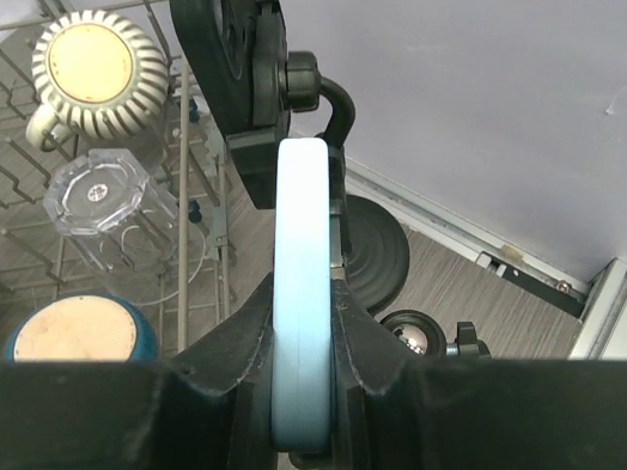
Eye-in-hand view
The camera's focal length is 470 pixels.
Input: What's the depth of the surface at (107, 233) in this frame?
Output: Approximately 282 mm.
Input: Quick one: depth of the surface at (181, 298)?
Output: Approximately 222 mm.
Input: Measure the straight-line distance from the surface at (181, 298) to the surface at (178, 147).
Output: Approximately 231 mm.
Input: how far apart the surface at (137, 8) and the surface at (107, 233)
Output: Approximately 324 mm.
